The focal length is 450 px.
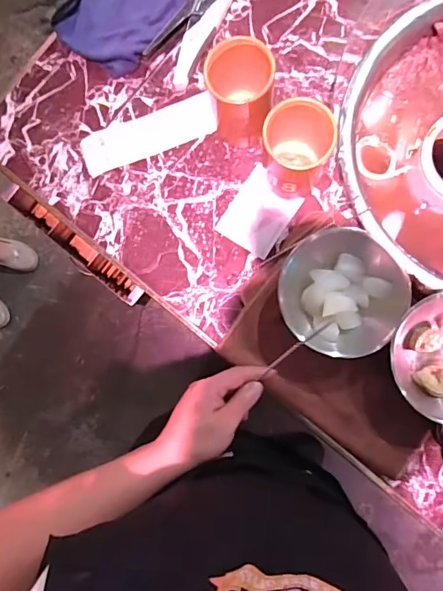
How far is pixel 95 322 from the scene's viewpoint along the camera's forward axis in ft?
4.599

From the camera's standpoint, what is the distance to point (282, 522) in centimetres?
41.4

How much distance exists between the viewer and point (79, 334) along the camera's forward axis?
1.407 m

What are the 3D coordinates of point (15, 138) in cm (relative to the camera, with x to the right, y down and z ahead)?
(-29.4, -22.5, 65.0)

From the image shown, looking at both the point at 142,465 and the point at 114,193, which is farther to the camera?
the point at 114,193

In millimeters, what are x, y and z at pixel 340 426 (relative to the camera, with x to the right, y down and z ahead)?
(149, 165, 570)

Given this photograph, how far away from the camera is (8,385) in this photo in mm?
1425

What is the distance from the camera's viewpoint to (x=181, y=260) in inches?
24.09

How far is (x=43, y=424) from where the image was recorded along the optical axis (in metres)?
1.396

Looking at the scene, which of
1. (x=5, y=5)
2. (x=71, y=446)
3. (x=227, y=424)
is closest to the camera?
(x=227, y=424)

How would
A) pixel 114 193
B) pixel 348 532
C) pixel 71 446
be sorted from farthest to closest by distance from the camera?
1. pixel 71 446
2. pixel 114 193
3. pixel 348 532

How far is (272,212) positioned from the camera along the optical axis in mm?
607

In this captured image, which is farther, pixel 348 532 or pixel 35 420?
pixel 35 420

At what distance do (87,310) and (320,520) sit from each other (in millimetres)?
1123

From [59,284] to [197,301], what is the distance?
94.3 cm

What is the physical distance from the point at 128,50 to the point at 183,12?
0.297ft

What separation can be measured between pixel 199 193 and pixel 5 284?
1.061 meters

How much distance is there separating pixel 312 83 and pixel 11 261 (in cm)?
113.9

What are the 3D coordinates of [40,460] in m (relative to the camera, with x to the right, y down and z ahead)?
(-0.559, 0.509, 1.403)

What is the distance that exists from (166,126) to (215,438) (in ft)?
1.382

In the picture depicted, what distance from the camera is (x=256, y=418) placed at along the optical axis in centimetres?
140.0

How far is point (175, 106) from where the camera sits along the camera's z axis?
0.632 meters

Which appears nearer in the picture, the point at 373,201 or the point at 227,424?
the point at 227,424
